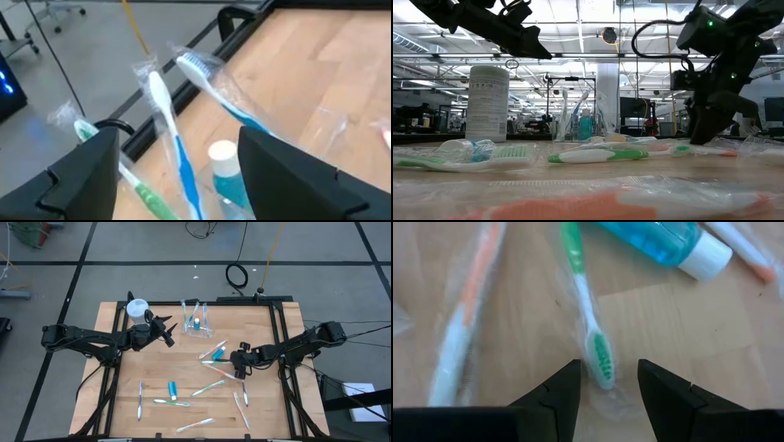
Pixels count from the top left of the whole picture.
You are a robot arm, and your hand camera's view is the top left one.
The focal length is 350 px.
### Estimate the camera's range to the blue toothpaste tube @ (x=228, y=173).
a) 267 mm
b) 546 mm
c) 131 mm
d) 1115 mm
a

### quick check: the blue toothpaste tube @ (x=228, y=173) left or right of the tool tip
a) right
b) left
a

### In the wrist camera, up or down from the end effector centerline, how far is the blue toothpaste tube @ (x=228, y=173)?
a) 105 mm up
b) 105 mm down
b

